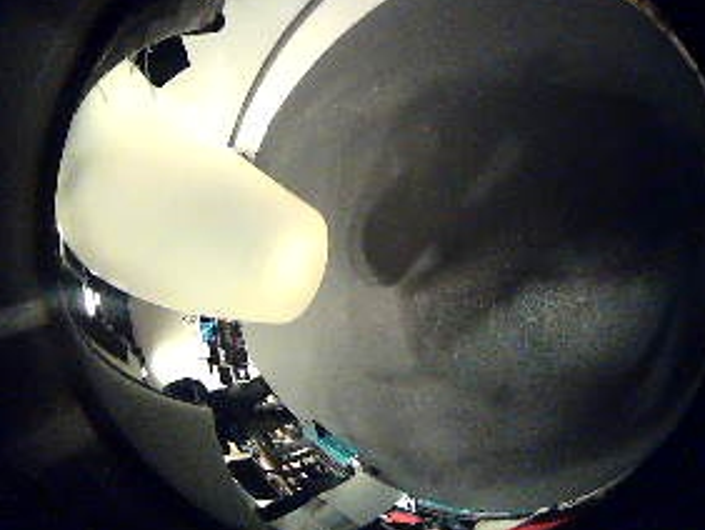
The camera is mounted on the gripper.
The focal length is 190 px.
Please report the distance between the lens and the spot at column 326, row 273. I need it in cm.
Approximately 19.4cm
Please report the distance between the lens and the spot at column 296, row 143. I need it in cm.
Approximately 31.2cm
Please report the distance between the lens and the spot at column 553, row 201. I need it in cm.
Approximately 5.3cm
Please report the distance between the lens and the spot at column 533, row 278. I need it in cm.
Approximately 6.5cm
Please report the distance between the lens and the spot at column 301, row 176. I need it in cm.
Approximately 26.6cm
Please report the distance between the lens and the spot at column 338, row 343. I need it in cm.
Approximately 17.7cm
